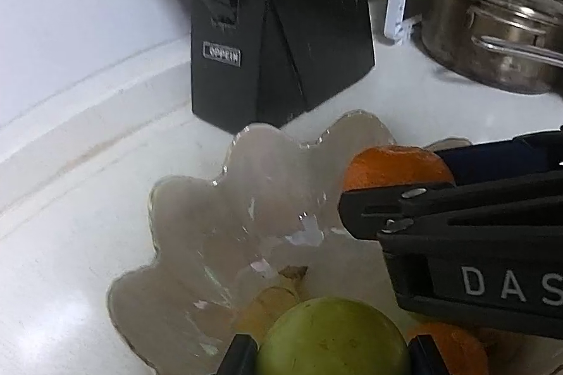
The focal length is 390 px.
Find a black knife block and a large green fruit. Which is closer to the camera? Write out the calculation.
Black knife block: at (299, 39), depth ≈ 25.8 cm
Large green fruit: at (331, 367), depth ≈ 9.5 cm
Compare the depths: 9.5 < 25.8
Answer: large green fruit
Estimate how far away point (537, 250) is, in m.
0.053
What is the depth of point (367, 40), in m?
0.332
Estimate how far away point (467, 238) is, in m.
0.063
